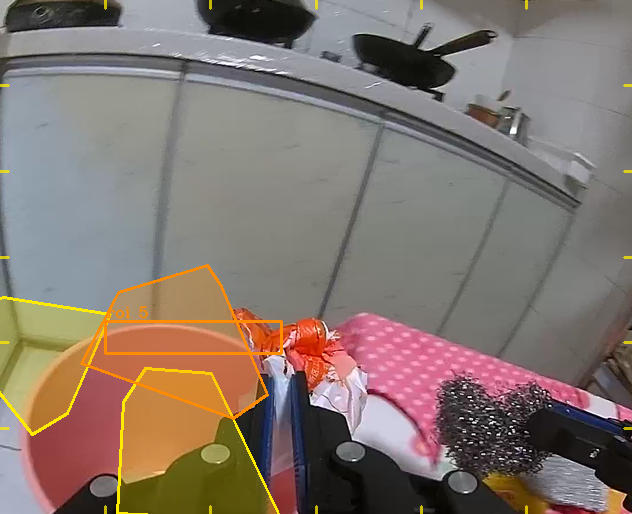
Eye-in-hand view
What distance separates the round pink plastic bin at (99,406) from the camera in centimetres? 26.2 cm
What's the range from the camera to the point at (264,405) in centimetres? 10.0 cm
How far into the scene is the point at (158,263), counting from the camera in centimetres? 70.8 cm
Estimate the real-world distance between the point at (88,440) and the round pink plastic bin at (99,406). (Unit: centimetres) 3.6 cm
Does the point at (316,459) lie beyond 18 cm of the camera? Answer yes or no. no
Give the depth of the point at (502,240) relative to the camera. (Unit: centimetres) 91.9 cm
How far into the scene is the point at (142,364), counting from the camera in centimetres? 29.4 cm
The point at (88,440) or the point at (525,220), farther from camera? the point at (525,220)
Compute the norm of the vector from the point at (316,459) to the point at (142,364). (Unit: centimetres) 27.7 cm
